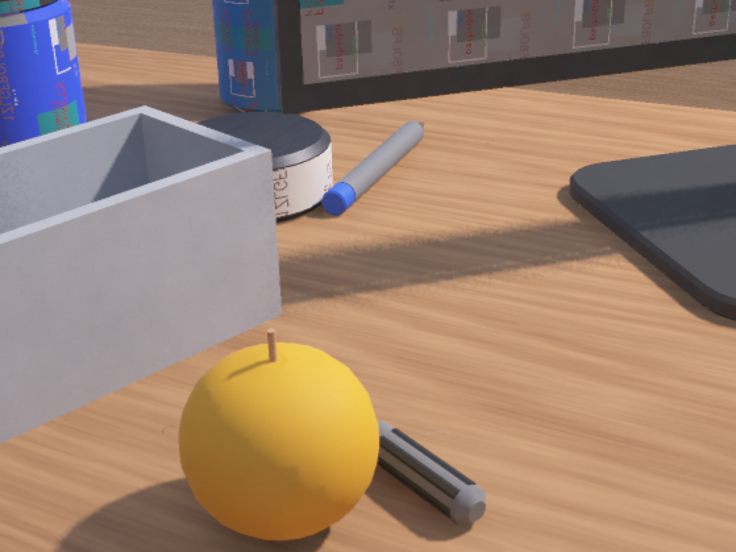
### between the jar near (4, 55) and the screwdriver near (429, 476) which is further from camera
the jar

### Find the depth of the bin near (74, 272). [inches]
15.4 inches

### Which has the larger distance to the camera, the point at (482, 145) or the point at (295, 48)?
the point at (482, 145)

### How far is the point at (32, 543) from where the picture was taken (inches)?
13.5 inches

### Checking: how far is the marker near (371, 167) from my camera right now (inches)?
23.4 inches

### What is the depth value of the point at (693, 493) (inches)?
14.3 inches

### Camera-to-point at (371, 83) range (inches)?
17.6 inches

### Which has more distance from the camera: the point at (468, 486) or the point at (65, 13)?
the point at (65, 13)

